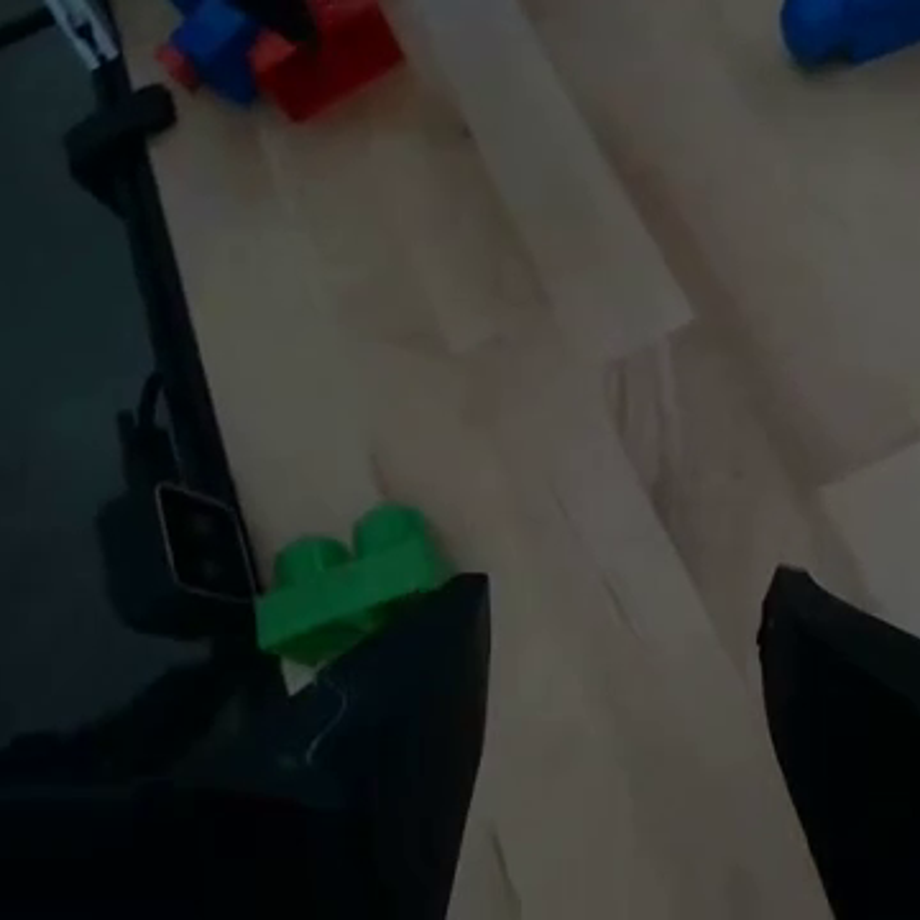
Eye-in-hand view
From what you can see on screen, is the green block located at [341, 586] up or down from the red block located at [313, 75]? Down
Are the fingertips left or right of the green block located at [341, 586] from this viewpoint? Right
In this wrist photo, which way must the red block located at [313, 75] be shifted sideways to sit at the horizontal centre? Right
